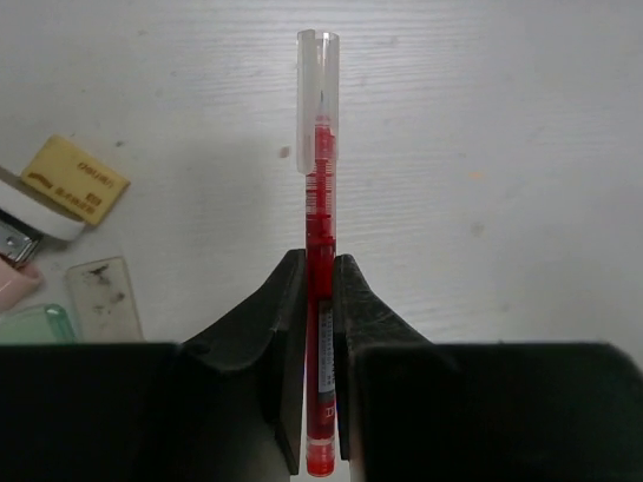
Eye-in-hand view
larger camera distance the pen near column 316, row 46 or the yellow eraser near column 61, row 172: The yellow eraser.
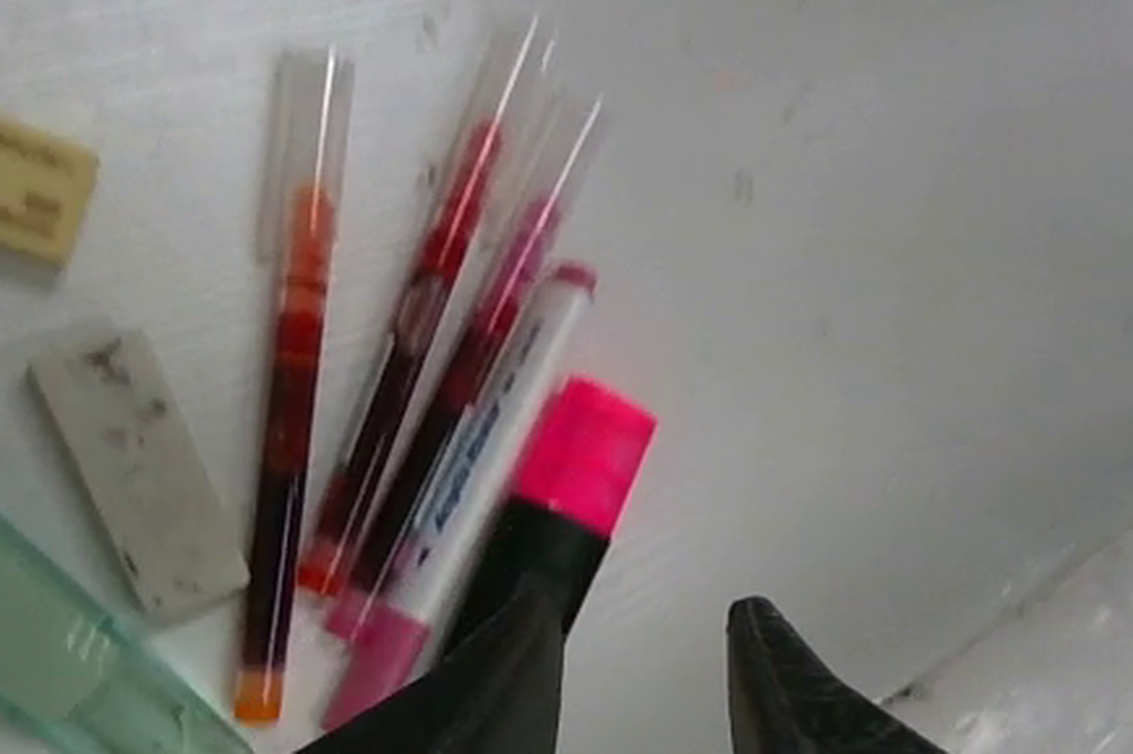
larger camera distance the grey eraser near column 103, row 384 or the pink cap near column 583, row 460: The pink cap.
